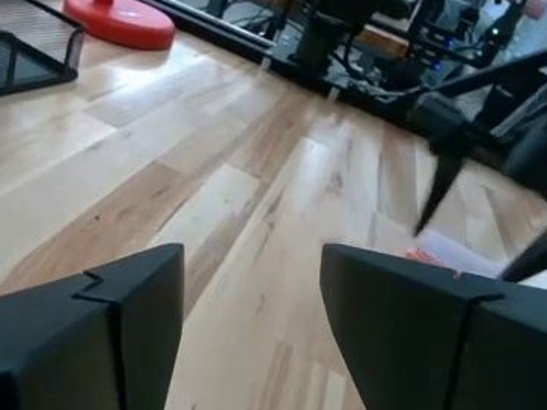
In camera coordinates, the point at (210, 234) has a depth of 32.8cm.
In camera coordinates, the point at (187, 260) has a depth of 29.7cm.
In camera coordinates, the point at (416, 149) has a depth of 66.5cm.
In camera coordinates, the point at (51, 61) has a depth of 43.1cm.
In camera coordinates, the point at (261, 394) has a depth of 24.0cm.
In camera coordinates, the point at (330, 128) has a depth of 60.6cm.
